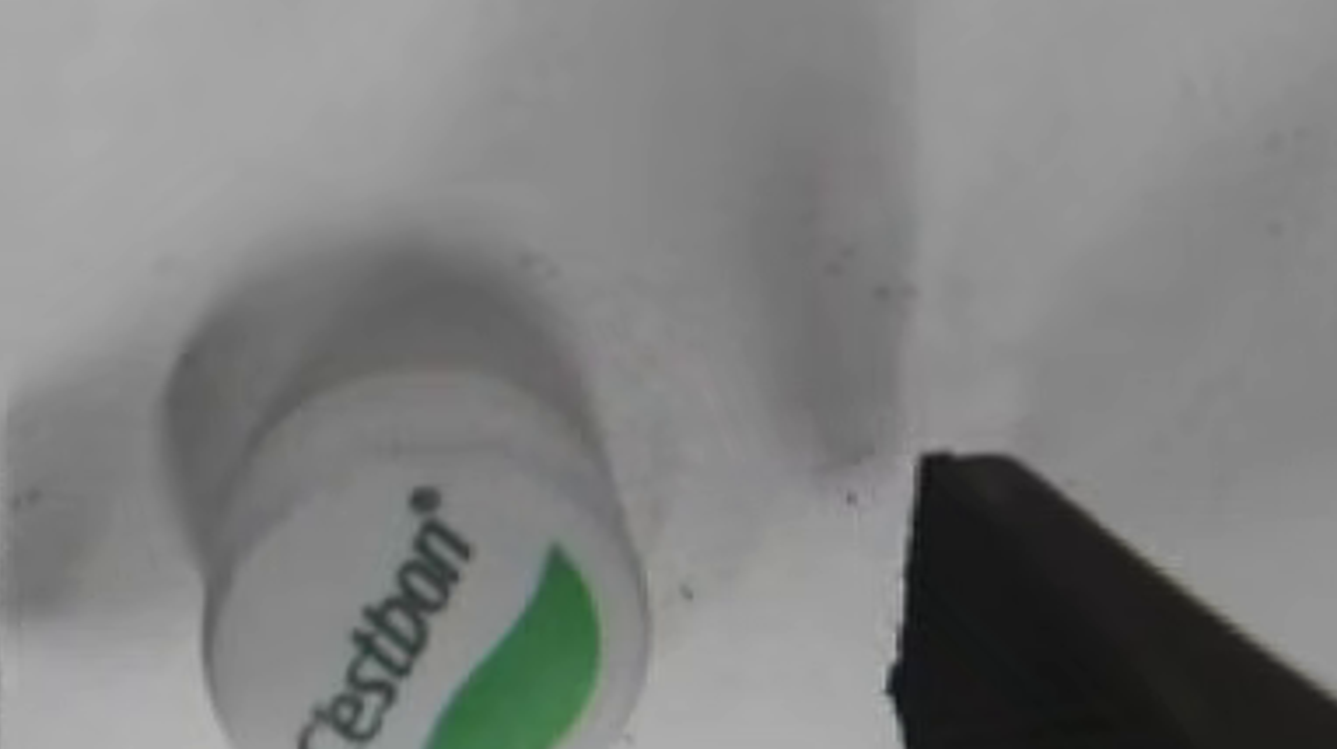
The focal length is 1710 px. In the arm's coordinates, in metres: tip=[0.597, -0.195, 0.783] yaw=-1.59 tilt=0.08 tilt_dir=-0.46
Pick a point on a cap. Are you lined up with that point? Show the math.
Cap: at (407, 624)
Spot straight below the gripper: (460, 594)
Gap right in the picture ≈ -0.004 m
Gap up in the picture ≈ 0.003 m
Picture right, in the arm's axes = (cos(yaw), sin(yaw)) = (cos(-1.59), sin(-1.59)) = (-0.019, -1.000)
Picture up, in the arm's axes = (-sin(yaw), cos(yaw)) = (1.000, -0.019)
Move = gap right * picture right + gap up * picture up = -0.004 * (-0.019, -1.000) + 0.003 * (1.000, -0.019) = (0.003, 0.004) m
New position = tip + move = (0.597, -0.195) + (0.003, 0.004) = (0.600, -0.191) m
Length of the move = sqrt(0.003^2 + 0.004^2) = 0.005 m
Lined up (within 0.02 m)? 0.005 < 0.02, so yes
